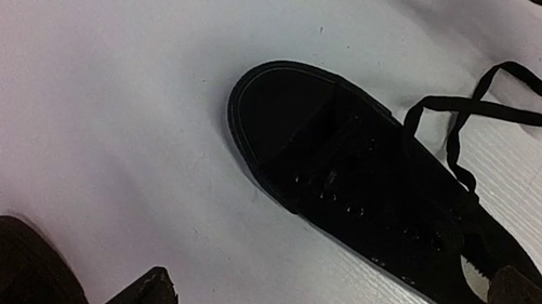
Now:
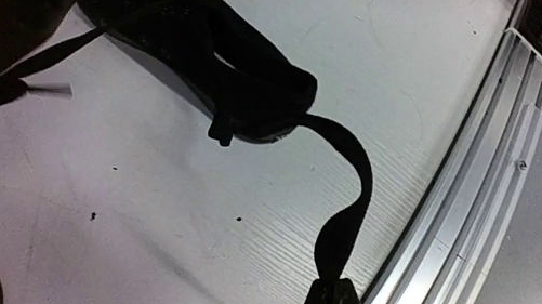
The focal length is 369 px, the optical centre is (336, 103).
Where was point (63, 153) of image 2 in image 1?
out of view
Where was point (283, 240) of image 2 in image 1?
out of view
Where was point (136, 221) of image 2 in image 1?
out of view
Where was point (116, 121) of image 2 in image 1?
out of view
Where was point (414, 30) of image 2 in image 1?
out of view
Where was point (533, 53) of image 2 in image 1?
out of view
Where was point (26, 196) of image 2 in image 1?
out of view
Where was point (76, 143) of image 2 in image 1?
out of view
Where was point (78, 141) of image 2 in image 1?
out of view
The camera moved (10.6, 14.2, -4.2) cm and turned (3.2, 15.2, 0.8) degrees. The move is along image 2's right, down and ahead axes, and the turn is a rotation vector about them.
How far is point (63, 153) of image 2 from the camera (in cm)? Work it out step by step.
Match in image 1: out of view, so can't triangulate
Depth by eye ~ 21.5 cm
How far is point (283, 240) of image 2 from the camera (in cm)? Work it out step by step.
Match in image 1: out of view, so can't triangulate
Depth by eye ~ 25.4 cm
